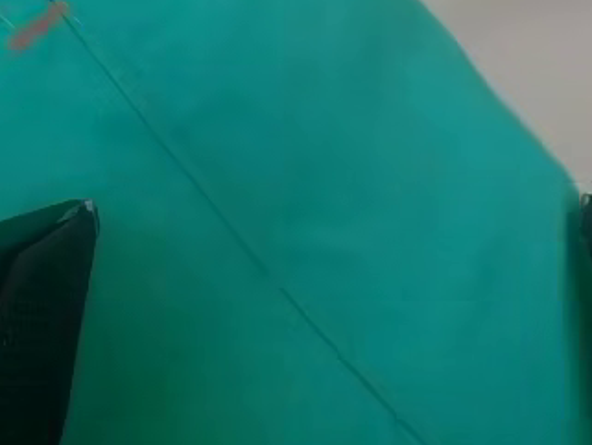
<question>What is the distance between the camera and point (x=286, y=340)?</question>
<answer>3.9 in.</answer>
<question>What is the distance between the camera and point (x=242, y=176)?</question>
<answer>4.0 in.</answer>
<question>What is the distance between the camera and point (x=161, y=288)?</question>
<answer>3.9 in.</answer>
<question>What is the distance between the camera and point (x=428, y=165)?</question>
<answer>4.2 in.</answer>
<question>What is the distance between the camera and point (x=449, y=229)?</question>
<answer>4.1 in.</answer>
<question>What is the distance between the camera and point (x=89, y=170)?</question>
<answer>3.9 in.</answer>
